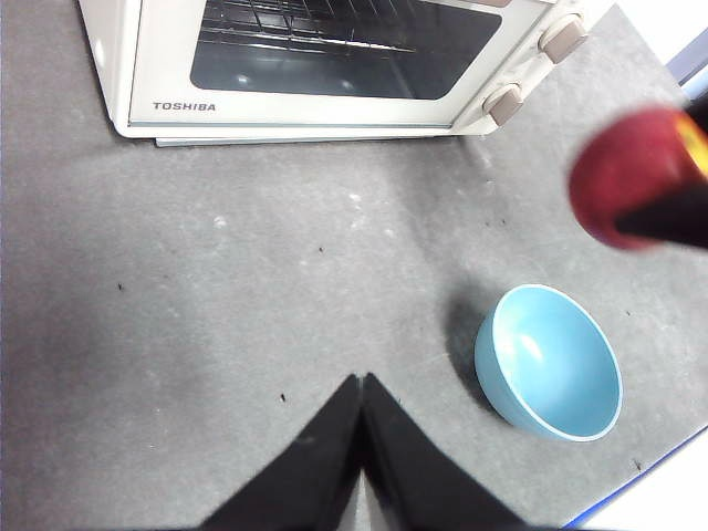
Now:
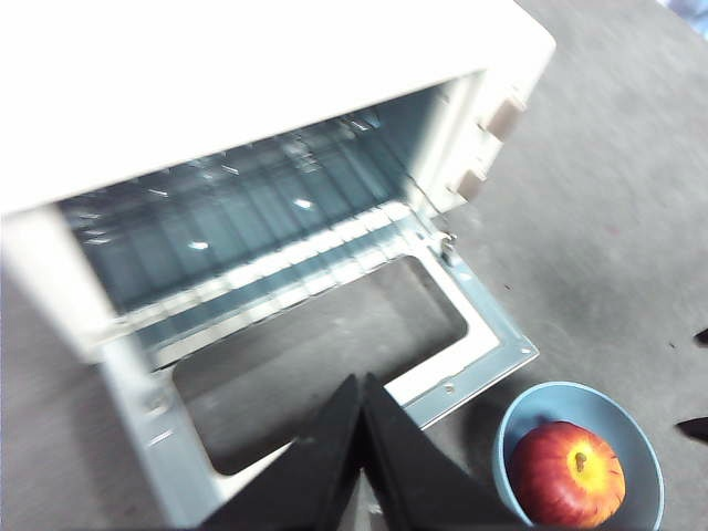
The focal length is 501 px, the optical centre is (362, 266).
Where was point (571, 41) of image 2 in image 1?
[583, 54]
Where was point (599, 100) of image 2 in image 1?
[598, 107]
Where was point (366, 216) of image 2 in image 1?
[406, 104]
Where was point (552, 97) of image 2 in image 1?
[562, 90]
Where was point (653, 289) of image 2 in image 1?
[618, 264]
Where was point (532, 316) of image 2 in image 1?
[519, 251]
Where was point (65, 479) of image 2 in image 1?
[59, 239]
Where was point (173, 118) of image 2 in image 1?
out of view
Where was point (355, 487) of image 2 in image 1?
on the gripper
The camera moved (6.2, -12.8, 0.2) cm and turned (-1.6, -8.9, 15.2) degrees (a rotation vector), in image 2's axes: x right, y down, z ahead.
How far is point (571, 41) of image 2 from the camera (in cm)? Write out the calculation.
Same point in image 1: (583, 54)
Lens distortion: small
Corrected for the turn = (583, 54) rotated by (1.6, 8.9, -15.2) degrees = (613, -46)
Shift in y = -46 - 41 = -87 px
Pixels from centre = -46 - 266 = -312 px
Depth = (focal length * move down - pixels from centre * move ahead) / shift = (501 * (-12.8) - (-312) * 0.2) / (-87) = (-6412.8 - (-62.4)) / (-87) = -6350.4 / (-87) = 73.0 cm
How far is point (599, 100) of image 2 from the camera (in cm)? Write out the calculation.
Same point in image 1: (598, 107)
Lens distortion: small
Corrected for the turn = (598, 107) rotated by (1.6, 8.9, -15.2) degrees = (645, 4)
Shift in y = 4 - 100 = -96 px
Pixels from centre = 4 - 266 = -262 px
Depth = (focal length * move down - pixels from centre * move ahead) / shift = (501 * (-12.8) - (-262) * 0.2) / (-96) = (-6412.8 - (-52.4)) / (-96) = -6360.4 / (-96) = 66.3 cm
